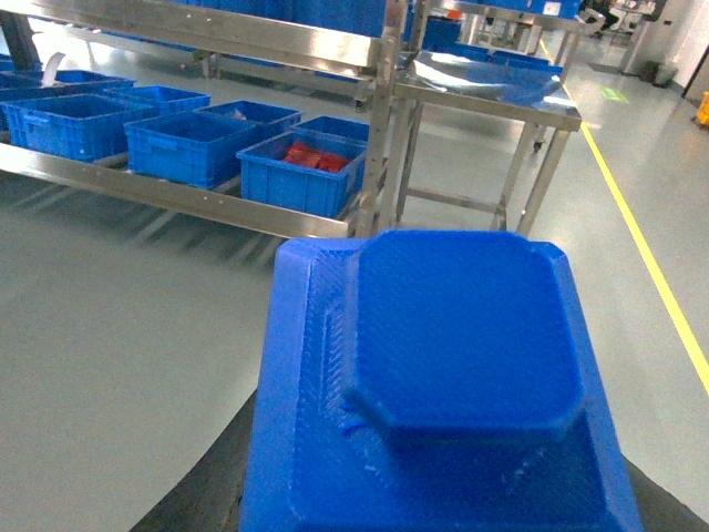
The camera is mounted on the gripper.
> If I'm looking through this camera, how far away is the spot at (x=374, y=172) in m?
1.45
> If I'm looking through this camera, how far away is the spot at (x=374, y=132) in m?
1.36
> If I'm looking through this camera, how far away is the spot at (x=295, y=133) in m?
1.81
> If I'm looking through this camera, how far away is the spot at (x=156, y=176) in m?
1.56
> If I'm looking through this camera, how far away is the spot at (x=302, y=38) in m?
1.14
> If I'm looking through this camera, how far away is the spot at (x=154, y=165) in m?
1.55
